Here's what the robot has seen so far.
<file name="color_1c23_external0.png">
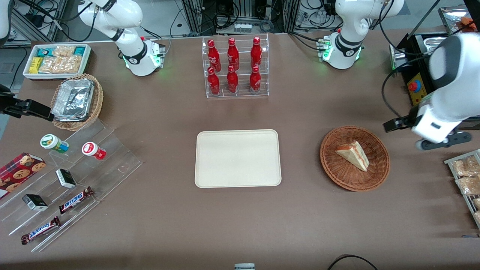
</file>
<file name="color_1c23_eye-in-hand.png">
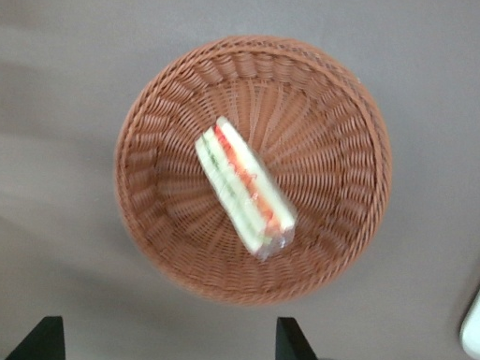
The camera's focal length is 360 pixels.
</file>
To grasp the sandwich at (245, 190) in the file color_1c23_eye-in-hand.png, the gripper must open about 55 millimeters.
